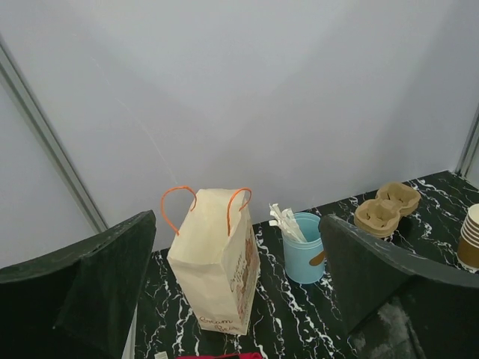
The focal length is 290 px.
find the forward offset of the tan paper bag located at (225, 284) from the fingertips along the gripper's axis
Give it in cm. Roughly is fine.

13

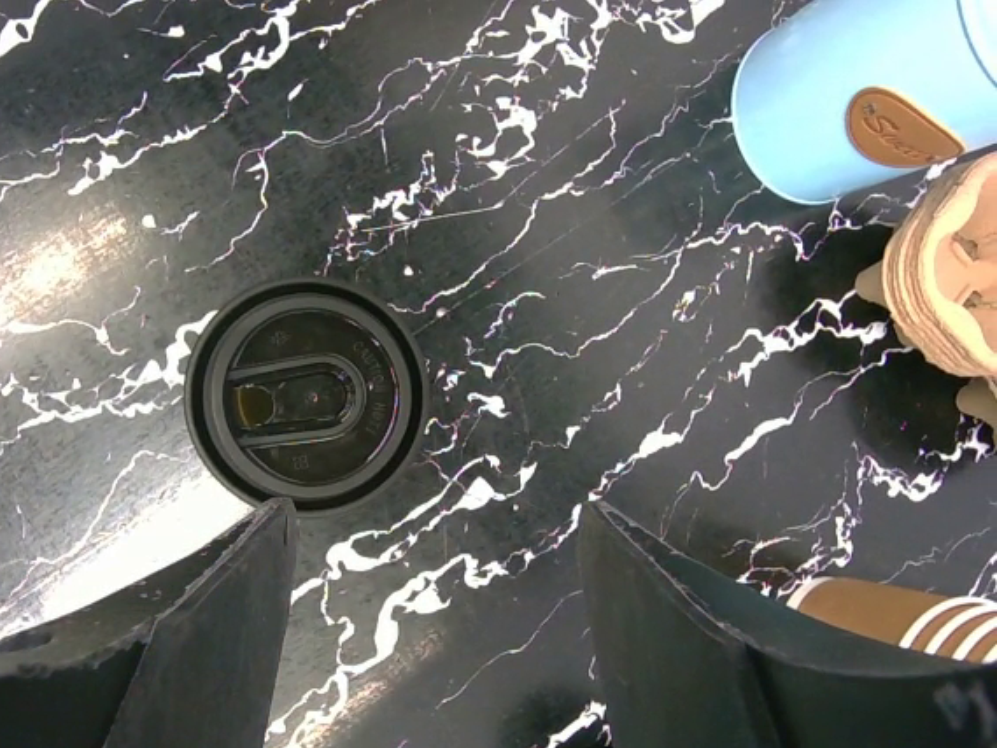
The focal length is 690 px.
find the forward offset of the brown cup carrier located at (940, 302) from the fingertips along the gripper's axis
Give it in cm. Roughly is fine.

19

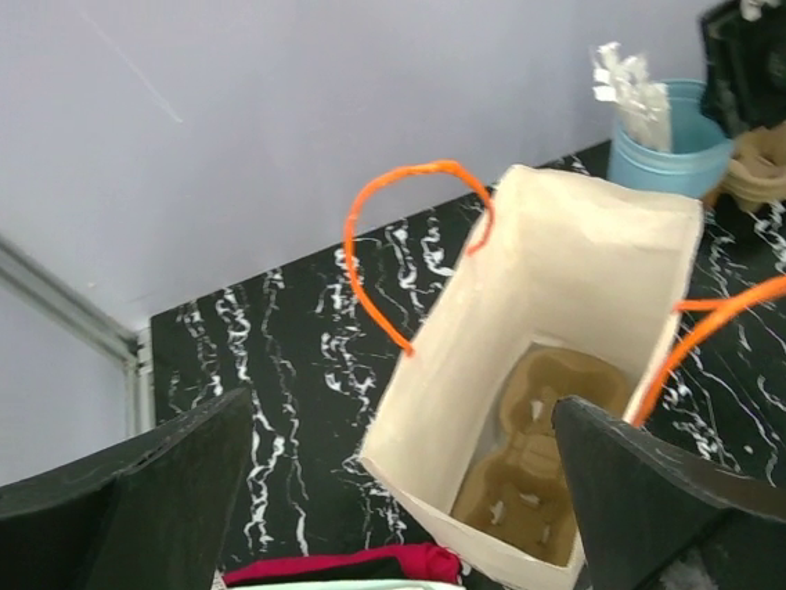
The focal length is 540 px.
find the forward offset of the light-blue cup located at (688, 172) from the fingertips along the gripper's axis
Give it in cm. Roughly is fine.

34

